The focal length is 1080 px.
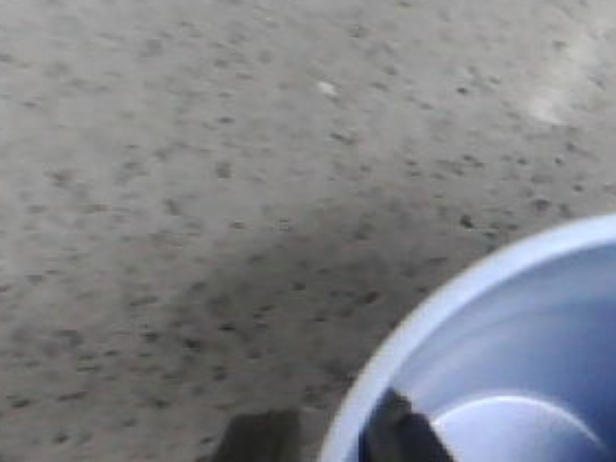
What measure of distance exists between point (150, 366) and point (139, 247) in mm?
25

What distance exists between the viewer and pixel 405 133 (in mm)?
232

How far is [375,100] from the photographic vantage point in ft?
0.765

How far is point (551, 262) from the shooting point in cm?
12.5

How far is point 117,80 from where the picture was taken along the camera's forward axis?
230mm

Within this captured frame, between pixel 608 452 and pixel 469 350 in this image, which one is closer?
pixel 469 350

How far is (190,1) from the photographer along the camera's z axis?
0.235m

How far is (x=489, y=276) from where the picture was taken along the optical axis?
12.0 centimetres

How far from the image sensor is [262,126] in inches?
9.06

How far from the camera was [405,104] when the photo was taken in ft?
0.766

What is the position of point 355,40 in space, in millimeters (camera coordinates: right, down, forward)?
(10, -42, 236)

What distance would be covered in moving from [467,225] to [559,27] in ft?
0.166

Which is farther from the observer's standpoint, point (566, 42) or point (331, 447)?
point (566, 42)

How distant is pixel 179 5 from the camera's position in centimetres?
23.5

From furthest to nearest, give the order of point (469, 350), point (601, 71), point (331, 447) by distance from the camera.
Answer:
point (601, 71) → point (469, 350) → point (331, 447)

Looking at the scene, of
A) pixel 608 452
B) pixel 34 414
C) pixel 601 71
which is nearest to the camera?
pixel 608 452

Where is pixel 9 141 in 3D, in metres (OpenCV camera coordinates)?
(-0.062, -0.018, 0.225)

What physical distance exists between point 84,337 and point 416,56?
0.305 ft

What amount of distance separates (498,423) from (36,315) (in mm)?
94

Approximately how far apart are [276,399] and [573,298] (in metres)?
0.084

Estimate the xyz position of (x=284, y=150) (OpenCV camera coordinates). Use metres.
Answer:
(-0.005, -0.017, 0.229)

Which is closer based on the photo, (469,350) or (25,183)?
(469,350)
